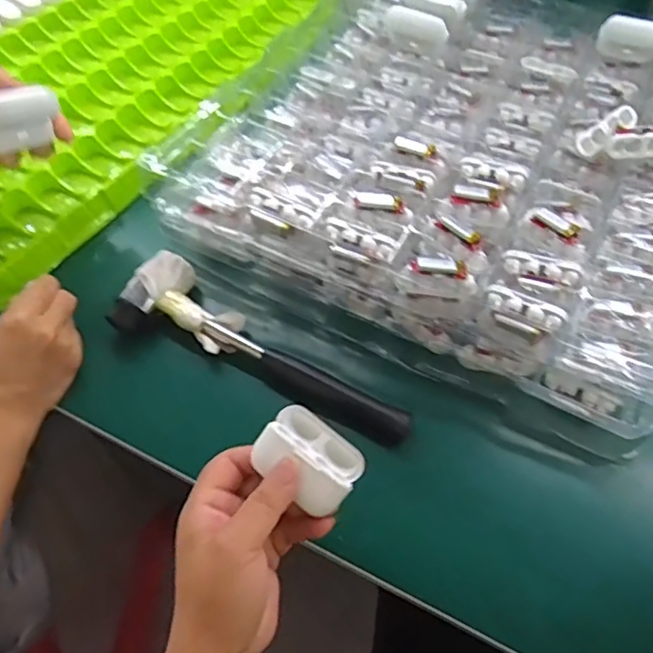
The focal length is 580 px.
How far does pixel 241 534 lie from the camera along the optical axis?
1.096ft

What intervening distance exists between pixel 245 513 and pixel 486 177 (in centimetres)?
34.5

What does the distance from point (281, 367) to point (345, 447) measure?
11.5cm

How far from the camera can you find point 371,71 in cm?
61.9

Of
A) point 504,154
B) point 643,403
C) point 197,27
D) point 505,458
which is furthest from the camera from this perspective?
point 197,27

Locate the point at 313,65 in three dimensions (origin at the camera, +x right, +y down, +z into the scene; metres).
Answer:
(-0.013, -0.279, 0.610)

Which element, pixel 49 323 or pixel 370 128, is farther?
pixel 370 128

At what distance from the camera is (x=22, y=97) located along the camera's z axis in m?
0.481

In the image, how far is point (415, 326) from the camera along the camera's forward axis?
1.554ft

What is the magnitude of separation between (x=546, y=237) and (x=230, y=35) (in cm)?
47.8

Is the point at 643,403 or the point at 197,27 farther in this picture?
the point at 197,27

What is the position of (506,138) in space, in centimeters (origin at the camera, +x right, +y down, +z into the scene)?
(18.1, -18.9, 56.1)

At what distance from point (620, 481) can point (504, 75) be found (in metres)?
0.423

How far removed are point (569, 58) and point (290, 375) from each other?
46.6cm

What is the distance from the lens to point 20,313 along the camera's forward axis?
1.515ft

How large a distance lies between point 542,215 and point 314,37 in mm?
342

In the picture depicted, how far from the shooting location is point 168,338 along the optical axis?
510 mm

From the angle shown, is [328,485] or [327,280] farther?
[327,280]

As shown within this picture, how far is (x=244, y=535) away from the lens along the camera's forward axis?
0.334 m

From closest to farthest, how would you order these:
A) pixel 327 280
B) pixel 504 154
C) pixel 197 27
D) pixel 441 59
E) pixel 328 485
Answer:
pixel 328 485 → pixel 327 280 → pixel 504 154 → pixel 441 59 → pixel 197 27

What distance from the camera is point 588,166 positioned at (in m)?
0.527

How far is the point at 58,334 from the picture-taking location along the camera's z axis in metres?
0.475

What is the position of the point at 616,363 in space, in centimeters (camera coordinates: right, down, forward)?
(21.5, 2.7, 41.5)
